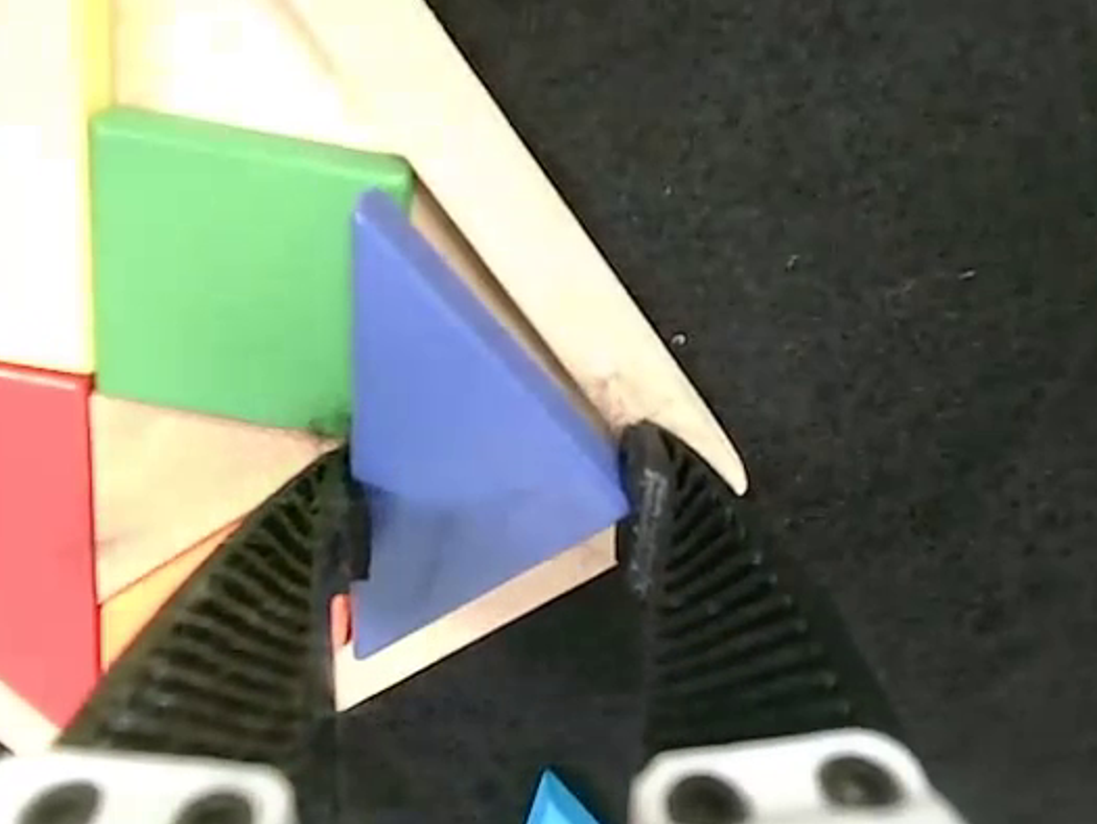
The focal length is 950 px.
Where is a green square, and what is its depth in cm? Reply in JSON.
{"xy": [212, 277], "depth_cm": 12.3}
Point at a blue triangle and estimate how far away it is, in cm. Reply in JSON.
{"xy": [462, 446], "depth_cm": 12.1}
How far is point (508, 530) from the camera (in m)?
0.125
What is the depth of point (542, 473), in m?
0.120
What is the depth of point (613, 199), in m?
0.123
